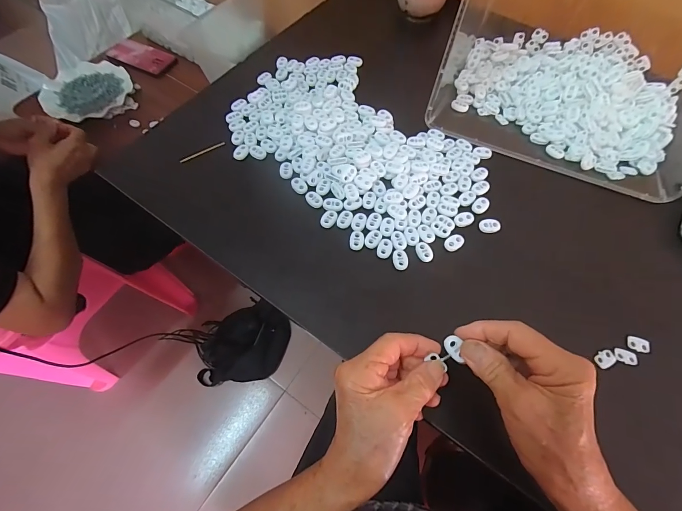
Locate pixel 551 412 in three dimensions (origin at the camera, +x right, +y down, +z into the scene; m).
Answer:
(0.130, 0.097, 0.202)

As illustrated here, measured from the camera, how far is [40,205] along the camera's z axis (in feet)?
1.819

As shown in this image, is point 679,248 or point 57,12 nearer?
point 679,248

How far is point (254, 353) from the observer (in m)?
0.999

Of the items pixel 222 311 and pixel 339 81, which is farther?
pixel 222 311

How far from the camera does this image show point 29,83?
1066 millimetres

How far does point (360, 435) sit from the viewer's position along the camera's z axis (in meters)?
0.219

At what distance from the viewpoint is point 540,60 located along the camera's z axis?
1.416 ft

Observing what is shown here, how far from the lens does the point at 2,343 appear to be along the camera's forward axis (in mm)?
591

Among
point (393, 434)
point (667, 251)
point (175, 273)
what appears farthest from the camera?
point (175, 273)

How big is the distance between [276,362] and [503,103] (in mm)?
887

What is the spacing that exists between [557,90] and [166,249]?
88.1cm

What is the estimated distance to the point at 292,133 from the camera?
1.333 ft

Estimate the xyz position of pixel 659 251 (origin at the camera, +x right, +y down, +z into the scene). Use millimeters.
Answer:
(344, -4, 354)

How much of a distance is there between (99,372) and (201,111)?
887 mm

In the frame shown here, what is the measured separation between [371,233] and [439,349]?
143mm

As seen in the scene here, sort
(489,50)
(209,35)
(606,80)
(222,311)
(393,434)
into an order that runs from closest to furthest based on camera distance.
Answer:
(393,434), (606,80), (489,50), (209,35), (222,311)

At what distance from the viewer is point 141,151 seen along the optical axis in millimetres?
412

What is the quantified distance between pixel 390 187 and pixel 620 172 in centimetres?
27.6

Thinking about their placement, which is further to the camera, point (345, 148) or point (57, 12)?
point (57, 12)

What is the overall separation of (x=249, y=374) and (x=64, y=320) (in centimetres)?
50.2

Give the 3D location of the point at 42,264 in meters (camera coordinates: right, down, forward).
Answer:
(-0.494, 0.016, 0.541)

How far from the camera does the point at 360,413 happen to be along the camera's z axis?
22.1cm
